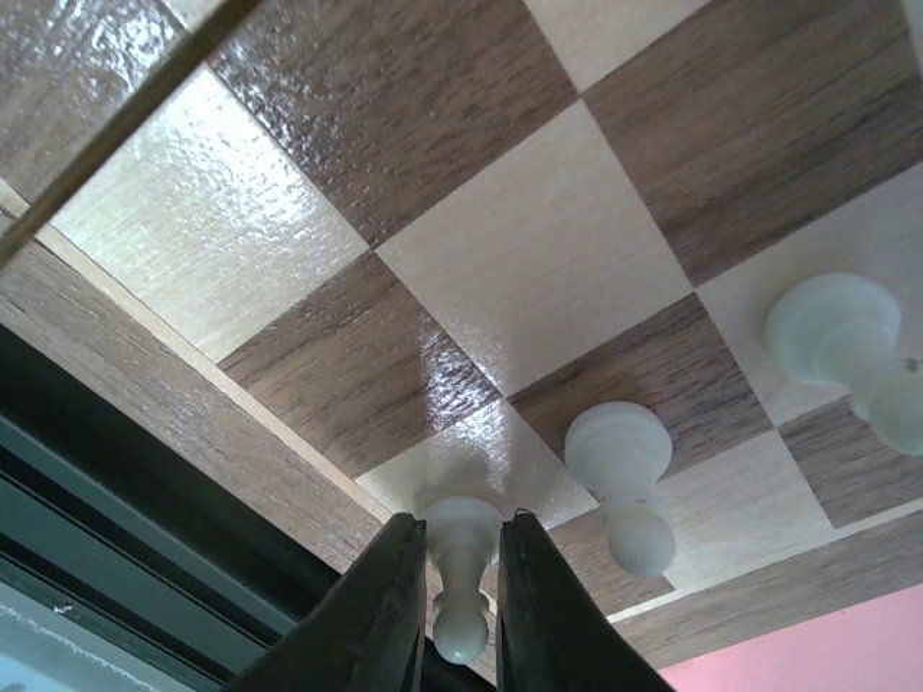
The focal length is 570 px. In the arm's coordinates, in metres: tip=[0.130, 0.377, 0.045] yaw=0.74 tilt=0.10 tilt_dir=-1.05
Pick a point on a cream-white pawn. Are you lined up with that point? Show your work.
Cream-white pawn: pixel (462, 578)
Spot straight below the gripper: (468, 545)
Gap right in the image ≈ -0.001 m
Gap up in the image ≈ 0.000 m
Image right, in the arm's axes = (cos(yaw), sin(yaw)) = (cos(0.74), sin(0.74)) = (0.738, 0.674)
Image up, in the arm's axes = (-sin(yaw), cos(yaw)) = (-0.674, 0.738)
Move = gap right × image right + gap up × image up = -0.001 × (0.738, 0.674) + 0.000 × (-0.674, 0.738) = (-0.001, -0.001) m
Goal = tip + move = (0.130, 0.377) + (-0.001, -0.001) = (0.129, 0.376) m
Length of the move = √((-0.001)² + (-0.001)²) = 0.001 m
Lined up (within 0.02 m)? 0.001 < 0.02, so yes
